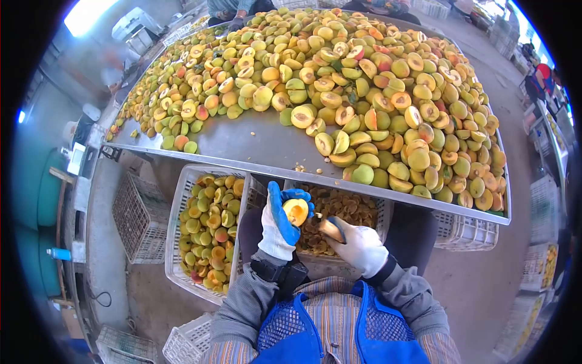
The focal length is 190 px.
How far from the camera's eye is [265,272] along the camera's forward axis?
0.308 metres

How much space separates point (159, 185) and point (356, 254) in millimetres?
1410

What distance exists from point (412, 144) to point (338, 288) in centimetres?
37.7

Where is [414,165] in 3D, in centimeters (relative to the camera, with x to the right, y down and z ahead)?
(27.9, -5.3, 37.5)

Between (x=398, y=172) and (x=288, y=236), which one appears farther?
(x=398, y=172)

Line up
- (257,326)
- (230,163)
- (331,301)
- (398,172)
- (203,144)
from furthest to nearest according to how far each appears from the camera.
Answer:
(203,144)
(230,163)
(398,172)
(331,301)
(257,326)

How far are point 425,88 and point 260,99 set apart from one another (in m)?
0.490

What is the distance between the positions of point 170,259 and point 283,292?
0.615m

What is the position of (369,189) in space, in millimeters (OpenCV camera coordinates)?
(157, 3, 384)

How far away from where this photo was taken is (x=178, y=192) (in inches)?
27.61

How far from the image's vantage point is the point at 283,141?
0.519m

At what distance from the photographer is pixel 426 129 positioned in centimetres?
36.7

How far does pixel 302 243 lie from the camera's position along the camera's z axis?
66.0cm

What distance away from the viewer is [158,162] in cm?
113.5

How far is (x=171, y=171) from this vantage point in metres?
1.095

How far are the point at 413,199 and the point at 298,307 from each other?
329 mm

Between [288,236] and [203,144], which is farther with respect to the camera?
[203,144]

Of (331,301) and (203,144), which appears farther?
(203,144)

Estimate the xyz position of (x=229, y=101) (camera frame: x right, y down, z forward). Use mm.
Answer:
(-232, -296, 562)

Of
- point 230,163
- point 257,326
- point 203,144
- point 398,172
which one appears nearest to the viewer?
point 257,326

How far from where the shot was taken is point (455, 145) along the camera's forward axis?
14.78 inches

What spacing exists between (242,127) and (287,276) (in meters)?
0.473

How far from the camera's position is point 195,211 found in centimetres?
70.1
